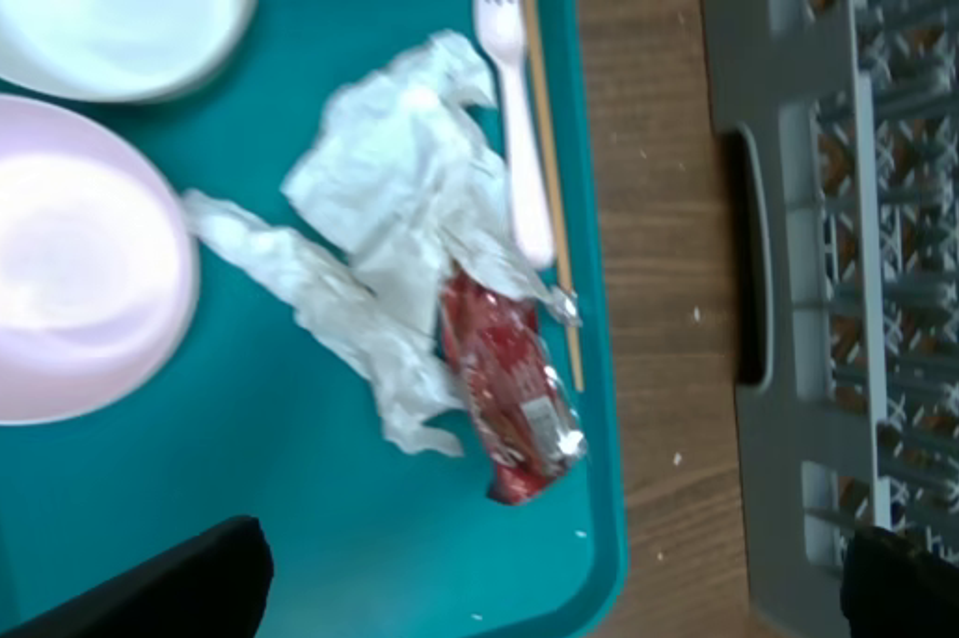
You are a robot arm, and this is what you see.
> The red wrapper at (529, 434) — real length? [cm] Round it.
10
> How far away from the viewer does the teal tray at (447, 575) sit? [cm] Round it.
33
